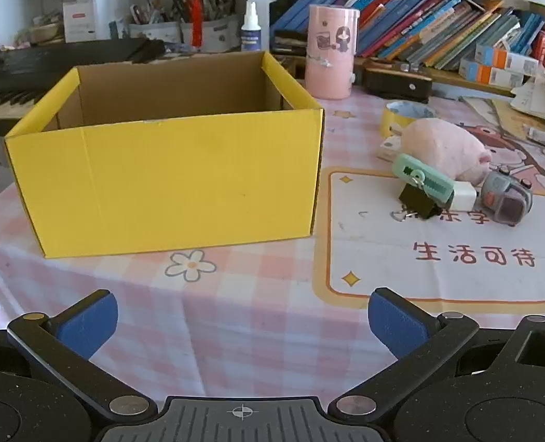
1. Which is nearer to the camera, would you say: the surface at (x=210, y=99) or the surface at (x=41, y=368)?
the surface at (x=41, y=368)
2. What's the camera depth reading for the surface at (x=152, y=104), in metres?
0.440 m
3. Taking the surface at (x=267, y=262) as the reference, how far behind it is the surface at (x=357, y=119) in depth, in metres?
0.266 m
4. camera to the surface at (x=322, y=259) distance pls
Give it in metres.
0.320 m
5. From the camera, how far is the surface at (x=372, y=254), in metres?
0.328 m
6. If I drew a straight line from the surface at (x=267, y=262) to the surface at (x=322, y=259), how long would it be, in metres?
0.046 m
